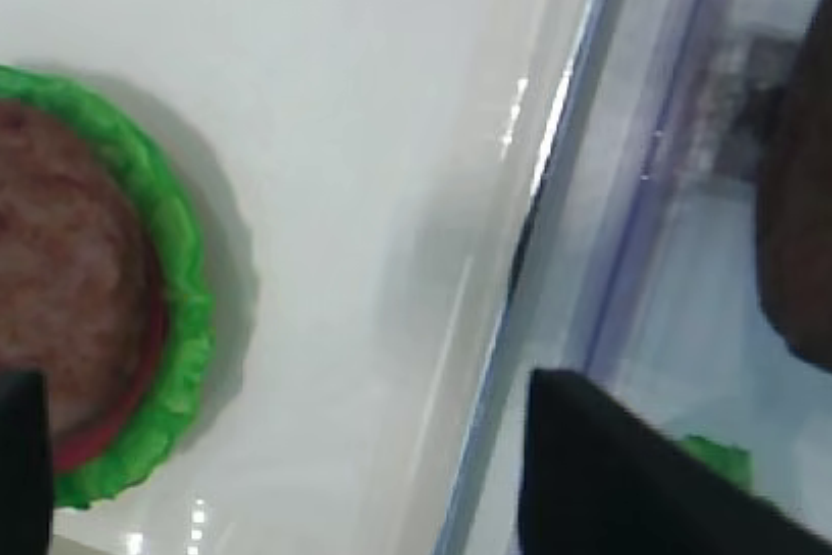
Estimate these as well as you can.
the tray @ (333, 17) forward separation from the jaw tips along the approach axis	0.155 metres.
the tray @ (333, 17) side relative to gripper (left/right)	Right.
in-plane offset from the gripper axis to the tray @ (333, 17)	Right by 0.013 metres and up by 0.024 metres.
